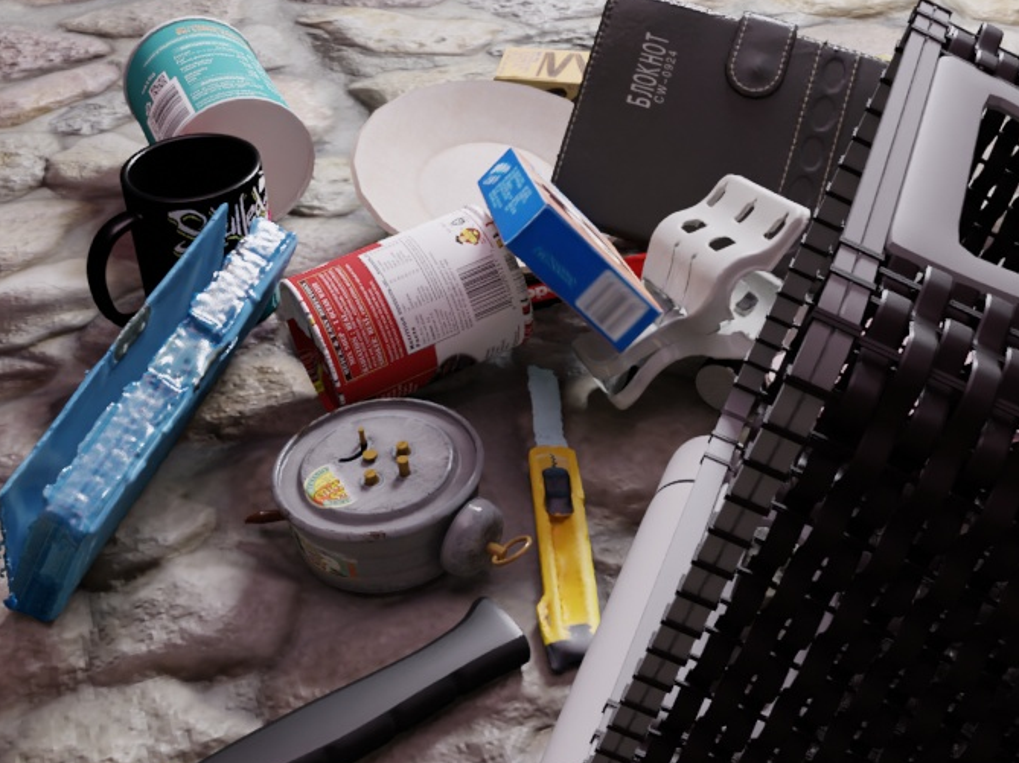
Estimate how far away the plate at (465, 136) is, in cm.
91.9
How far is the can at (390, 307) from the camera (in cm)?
78.0
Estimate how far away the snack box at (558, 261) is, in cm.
77.2
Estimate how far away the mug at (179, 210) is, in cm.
83.8
